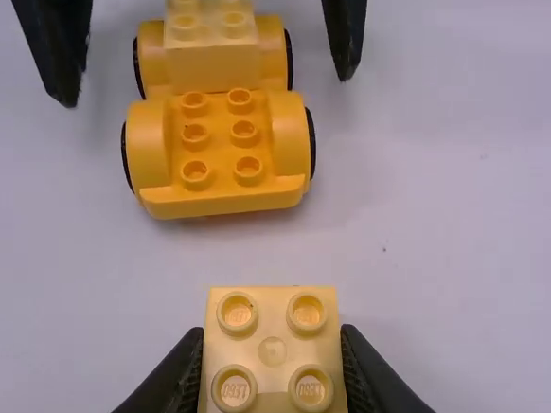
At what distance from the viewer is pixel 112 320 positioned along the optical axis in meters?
0.111

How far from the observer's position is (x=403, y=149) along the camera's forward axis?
15.4cm

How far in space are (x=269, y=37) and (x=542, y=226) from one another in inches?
4.81

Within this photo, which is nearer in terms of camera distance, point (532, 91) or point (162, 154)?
point (162, 154)

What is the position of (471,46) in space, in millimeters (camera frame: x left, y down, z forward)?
(-104, -85, 197)

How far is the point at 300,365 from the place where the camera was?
3.31 inches

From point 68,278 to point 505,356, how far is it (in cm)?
13.7

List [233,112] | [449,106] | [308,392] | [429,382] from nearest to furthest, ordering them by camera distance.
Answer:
[308,392], [429,382], [233,112], [449,106]

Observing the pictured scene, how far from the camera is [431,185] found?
0.473 feet

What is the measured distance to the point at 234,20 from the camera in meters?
0.133

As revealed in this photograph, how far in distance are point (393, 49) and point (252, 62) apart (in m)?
0.099

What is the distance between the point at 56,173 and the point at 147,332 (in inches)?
2.98

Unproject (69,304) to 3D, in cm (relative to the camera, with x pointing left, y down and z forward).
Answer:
(6.4, 3.0, 11.3)

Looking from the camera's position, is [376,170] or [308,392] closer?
[308,392]

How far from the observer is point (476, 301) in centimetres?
11.8

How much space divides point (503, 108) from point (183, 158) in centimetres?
14.7

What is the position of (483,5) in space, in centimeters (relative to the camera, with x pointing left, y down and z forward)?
(-12.4, -12.0, 22.2)

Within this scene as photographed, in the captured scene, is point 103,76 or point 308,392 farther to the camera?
point 103,76

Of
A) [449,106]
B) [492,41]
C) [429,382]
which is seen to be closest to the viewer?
[429,382]

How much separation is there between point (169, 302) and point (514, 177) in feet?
0.454

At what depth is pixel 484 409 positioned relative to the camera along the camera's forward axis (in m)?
0.101

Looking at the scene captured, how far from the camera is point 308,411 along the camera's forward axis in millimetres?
78

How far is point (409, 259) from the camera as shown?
126 mm
